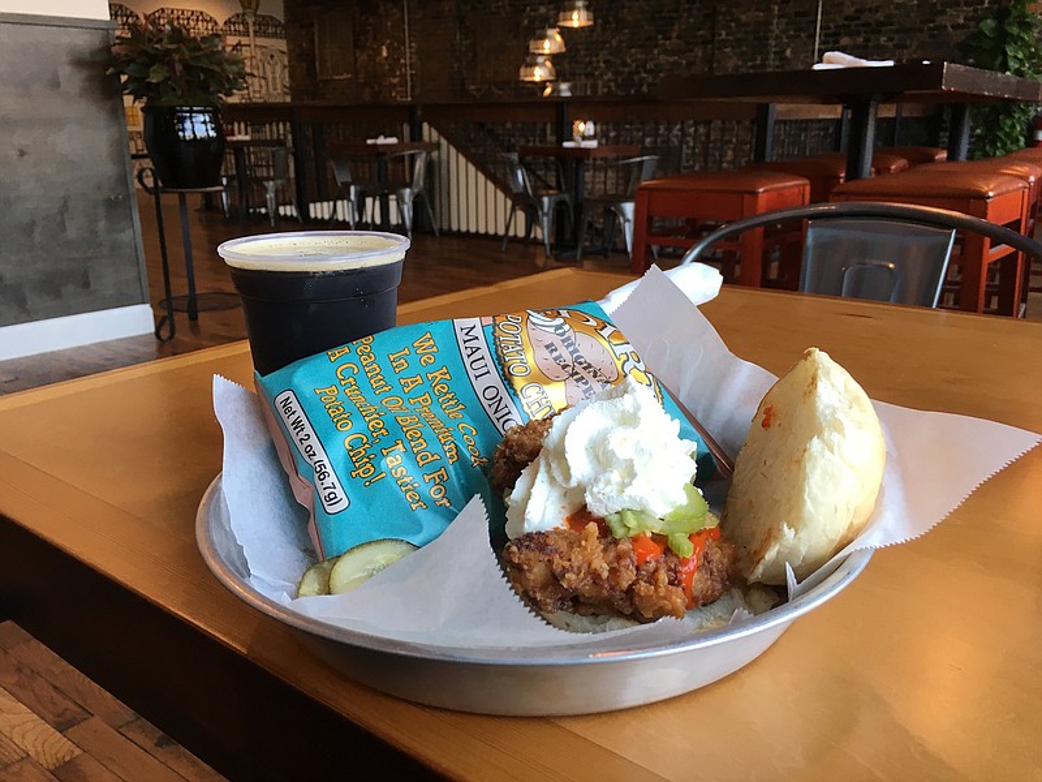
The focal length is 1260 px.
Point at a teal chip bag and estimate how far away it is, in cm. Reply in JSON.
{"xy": [433, 416], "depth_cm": 55.7}
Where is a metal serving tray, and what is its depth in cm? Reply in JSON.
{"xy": [513, 669], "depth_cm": 44.5}
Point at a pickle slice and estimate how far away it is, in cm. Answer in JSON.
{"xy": [366, 563], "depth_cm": 50.6}
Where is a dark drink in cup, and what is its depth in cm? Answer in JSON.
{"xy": [314, 289], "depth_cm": 60.1}
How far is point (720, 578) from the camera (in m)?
0.485
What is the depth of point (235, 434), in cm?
57.2
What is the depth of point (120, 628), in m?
0.567
